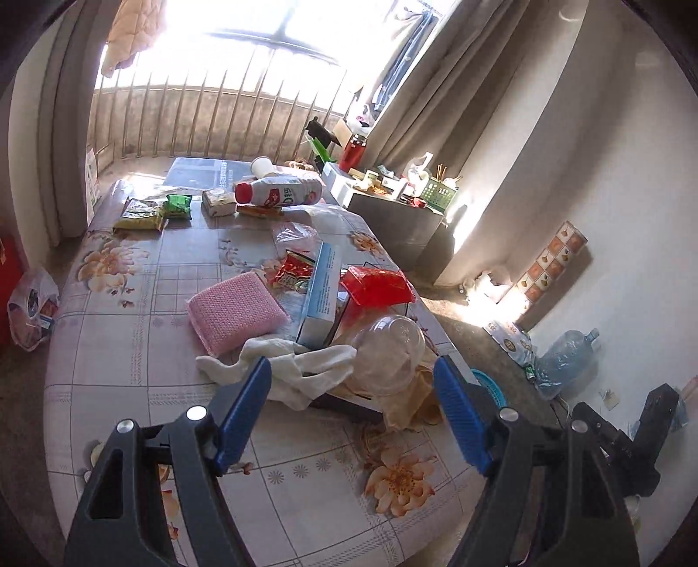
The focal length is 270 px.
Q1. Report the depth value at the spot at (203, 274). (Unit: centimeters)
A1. 35

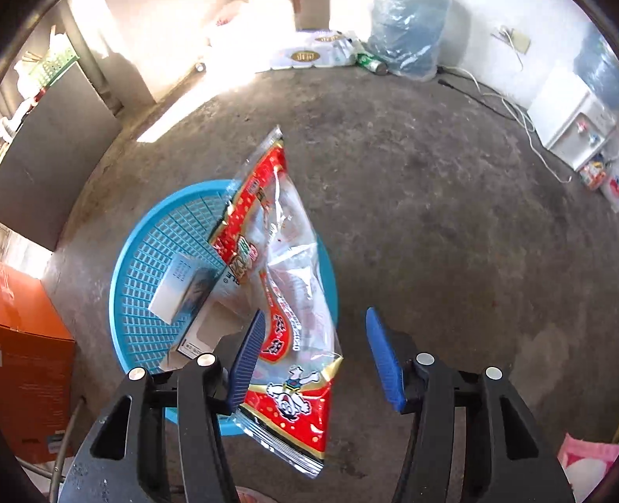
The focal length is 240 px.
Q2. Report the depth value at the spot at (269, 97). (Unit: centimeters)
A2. 61

